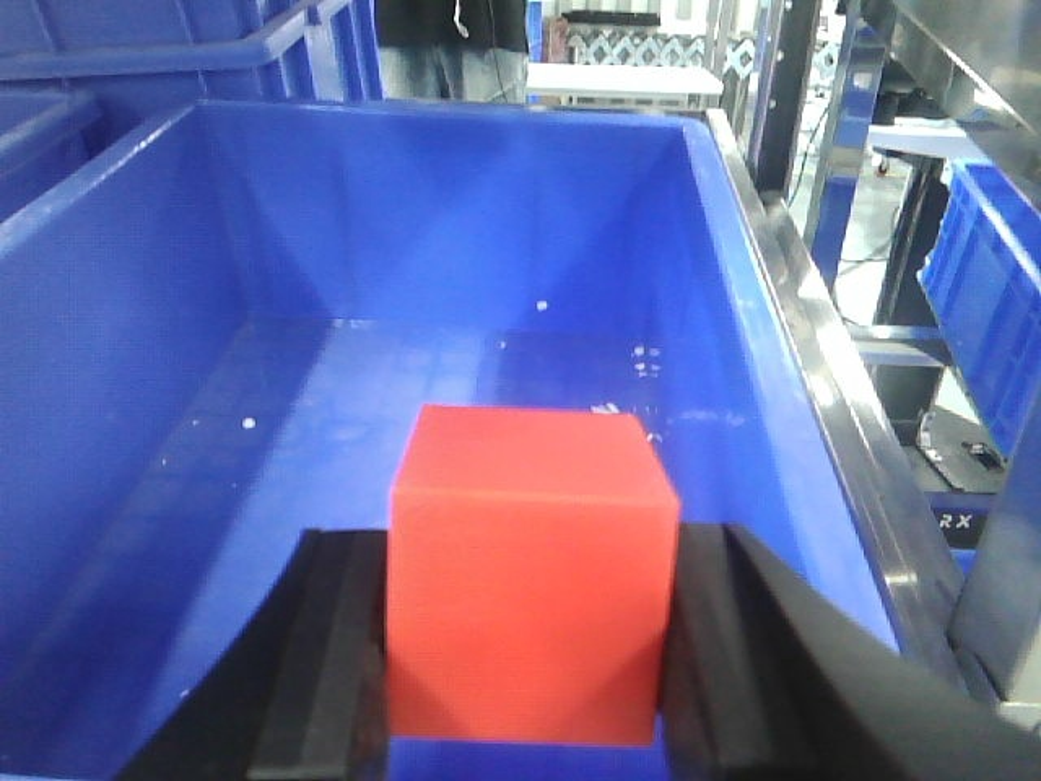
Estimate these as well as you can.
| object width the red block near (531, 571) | 3.6 cm. |
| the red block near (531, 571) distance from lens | 9.8 cm. |
